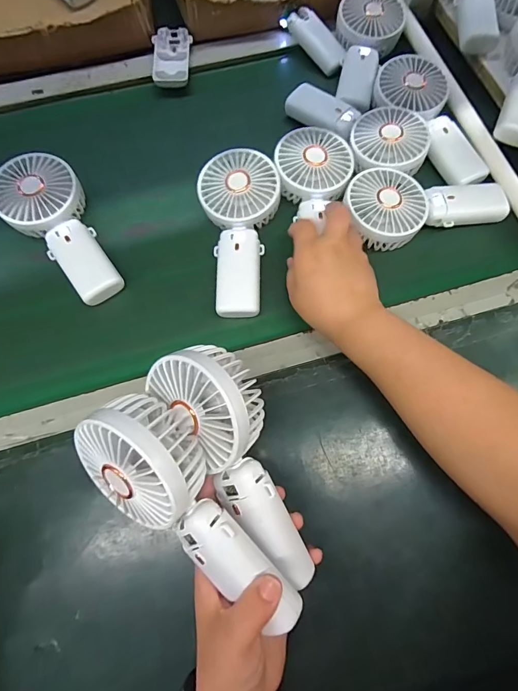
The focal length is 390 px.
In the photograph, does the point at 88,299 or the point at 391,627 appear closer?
the point at 391,627

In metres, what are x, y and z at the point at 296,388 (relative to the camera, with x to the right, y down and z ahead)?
(0.036, 0.040, 0.375)

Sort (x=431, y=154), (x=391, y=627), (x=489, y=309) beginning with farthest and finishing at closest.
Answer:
(x=431, y=154), (x=489, y=309), (x=391, y=627)

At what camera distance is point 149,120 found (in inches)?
19.25

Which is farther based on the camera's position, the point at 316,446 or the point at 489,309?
the point at 489,309

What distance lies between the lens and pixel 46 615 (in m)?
0.332

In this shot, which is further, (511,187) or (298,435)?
(511,187)

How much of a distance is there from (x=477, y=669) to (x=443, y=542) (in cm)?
8.2

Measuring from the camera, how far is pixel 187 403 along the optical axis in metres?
0.269

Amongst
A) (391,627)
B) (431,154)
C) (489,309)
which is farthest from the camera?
(431,154)

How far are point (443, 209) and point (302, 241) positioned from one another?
6.80 inches

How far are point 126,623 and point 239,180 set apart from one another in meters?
0.415

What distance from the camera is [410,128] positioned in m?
0.429

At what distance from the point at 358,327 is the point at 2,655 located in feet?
1.280

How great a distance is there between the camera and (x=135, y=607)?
1.079ft

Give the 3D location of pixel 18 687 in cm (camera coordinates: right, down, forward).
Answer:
(-18.6, 26.4, 32.1)

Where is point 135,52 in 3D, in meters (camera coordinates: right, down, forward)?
(-0.166, -0.395, 0.514)

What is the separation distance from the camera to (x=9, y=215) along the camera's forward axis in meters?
0.413

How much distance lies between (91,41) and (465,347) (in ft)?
1.922

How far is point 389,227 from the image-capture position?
393 mm

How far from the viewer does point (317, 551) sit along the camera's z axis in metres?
0.296

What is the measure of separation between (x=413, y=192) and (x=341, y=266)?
155 millimetres

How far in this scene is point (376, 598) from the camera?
32.7 cm
